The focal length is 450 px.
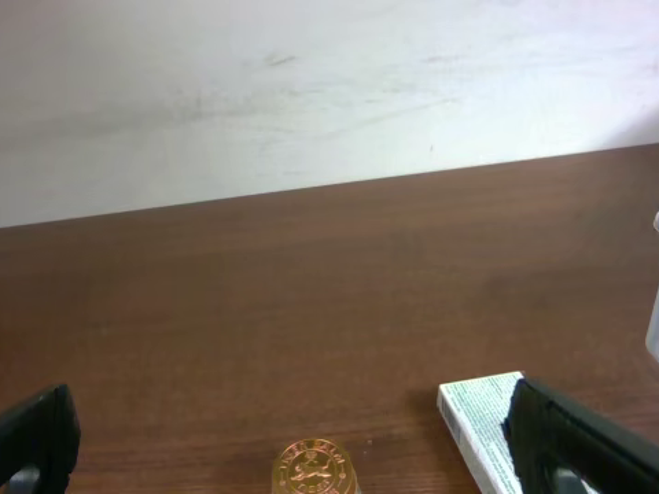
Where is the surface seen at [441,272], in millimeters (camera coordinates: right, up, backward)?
(101, -23, -417)

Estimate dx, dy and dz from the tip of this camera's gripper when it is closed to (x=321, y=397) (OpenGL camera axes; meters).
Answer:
(0.002, -0.070, -0.212)

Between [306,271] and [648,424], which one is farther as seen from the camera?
[306,271]

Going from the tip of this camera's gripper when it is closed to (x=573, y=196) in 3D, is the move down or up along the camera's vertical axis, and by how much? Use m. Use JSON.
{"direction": "up", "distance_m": 0.090}

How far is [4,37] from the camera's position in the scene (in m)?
0.505

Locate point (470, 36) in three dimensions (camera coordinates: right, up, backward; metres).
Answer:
(0.164, 0.247, -0.533)

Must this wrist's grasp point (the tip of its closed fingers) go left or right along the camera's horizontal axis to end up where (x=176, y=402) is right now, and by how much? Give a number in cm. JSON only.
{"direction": "left", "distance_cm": 10.3}

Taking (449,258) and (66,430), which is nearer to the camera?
(66,430)

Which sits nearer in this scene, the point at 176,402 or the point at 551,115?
the point at 176,402

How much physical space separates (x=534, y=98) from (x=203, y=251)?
1.470 ft

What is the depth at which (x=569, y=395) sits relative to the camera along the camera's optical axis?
289 millimetres

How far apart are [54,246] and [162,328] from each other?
0.280 meters

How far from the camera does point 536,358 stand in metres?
0.318

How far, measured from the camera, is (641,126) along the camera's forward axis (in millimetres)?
598

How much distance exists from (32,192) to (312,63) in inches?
17.08

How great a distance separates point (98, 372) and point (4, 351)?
0.113m

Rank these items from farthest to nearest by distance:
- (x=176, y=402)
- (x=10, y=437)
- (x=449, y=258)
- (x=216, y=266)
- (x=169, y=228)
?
(x=169, y=228), (x=216, y=266), (x=449, y=258), (x=176, y=402), (x=10, y=437)

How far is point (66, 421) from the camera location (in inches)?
3.44

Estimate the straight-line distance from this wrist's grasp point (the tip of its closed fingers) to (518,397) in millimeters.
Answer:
47

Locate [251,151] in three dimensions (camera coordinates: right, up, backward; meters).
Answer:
(-0.105, 0.128, -0.591)

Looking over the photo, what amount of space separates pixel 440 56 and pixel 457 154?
12.8 centimetres

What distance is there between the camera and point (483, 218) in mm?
493

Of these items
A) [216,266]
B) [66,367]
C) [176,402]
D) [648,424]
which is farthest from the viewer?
[216,266]

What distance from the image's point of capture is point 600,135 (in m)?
0.602

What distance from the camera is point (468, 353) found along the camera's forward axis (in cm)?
32.8

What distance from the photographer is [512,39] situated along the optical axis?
53.8cm

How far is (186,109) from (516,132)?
1.405 ft
